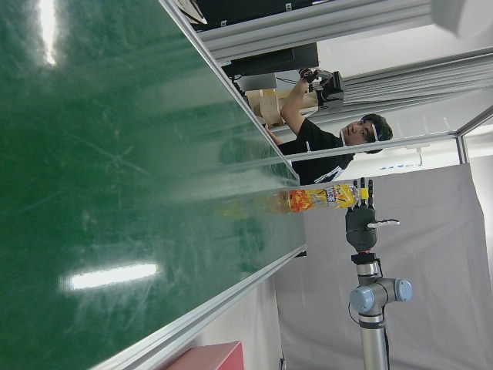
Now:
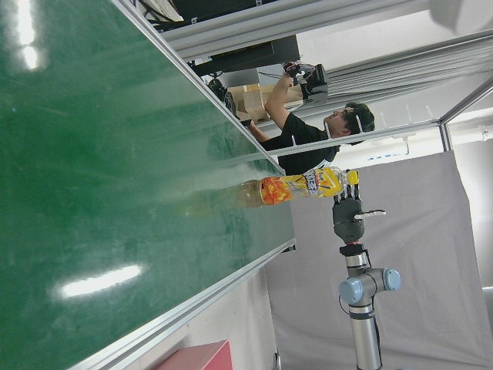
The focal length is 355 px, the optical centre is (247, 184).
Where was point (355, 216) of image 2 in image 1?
[368, 225]
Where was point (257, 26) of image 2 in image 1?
[283, 32]
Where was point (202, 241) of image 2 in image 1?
[223, 240]
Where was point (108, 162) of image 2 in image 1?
[146, 157]
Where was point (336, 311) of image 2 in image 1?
[343, 320]
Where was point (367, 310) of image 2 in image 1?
[377, 319]
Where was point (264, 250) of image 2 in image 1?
[278, 253]
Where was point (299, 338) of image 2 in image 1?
[305, 344]
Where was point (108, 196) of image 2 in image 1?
[144, 190]
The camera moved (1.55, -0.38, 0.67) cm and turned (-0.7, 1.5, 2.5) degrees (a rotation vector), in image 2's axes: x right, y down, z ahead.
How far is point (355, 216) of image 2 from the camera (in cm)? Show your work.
Match in image 1: (368, 225)
Lens distortion: small
With the camera's turn undone = (368, 225) rotated by (0.7, -1.5, -2.5) degrees = (359, 215)
Disparity in x = 359 − 355 = 4 px, too small to triangulate
Depth by eye ≈ 128.1 cm
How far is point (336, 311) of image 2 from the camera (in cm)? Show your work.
Match in image 1: (343, 320)
Lens distortion: small
With the camera's turn undone = (343, 320) rotated by (0.7, -1.5, -2.5) degrees = (338, 310)
Disparity in x = 338 − 336 = 2 px, too small to triangulate
Depth by eye ≈ 158.3 cm
